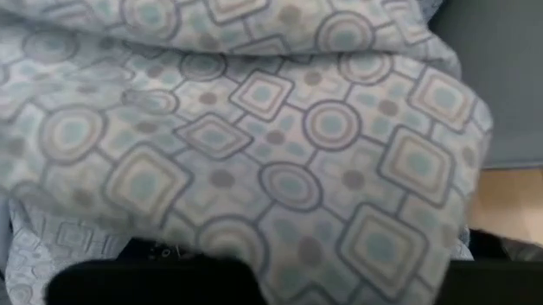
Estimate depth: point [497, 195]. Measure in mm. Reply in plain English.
The estimated depth of point [497, 195] from the camera is 253 mm.

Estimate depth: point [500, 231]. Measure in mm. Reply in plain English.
The estimated depth of point [500, 231] from the camera is 244 mm.

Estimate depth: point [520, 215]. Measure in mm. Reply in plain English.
The estimated depth of point [520, 215] from the camera is 254 mm.

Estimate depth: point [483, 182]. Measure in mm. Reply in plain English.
The estimated depth of point [483, 182] from the camera is 253 mm.

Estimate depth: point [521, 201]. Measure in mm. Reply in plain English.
The estimated depth of point [521, 201] from the camera is 259 mm.

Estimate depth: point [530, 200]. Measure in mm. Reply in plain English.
The estimated depth of point [530, 200] from the camera is 262 mm.

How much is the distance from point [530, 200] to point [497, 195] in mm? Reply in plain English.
The distance separating point [530, 200] and point [497, 195] is roughly 39 mm.

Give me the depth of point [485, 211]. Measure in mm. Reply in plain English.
Point [485, 211] appears at a camera distance of 245 mm.

